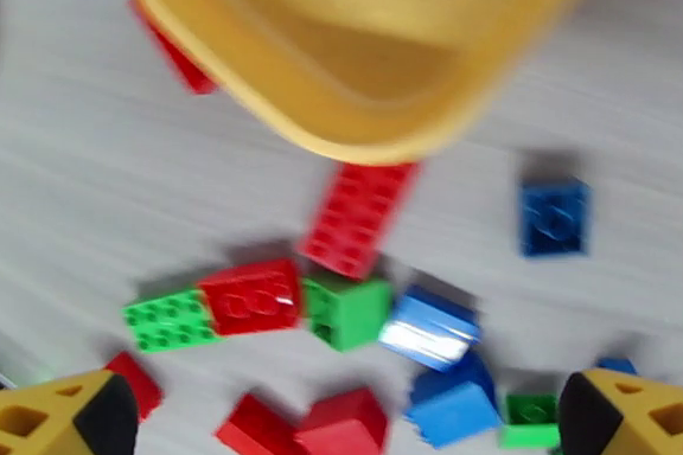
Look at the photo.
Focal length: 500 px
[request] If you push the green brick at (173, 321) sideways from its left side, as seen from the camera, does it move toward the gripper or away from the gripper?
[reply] Toward the gripper.
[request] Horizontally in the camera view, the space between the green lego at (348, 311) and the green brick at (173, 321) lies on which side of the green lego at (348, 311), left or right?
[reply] Left.
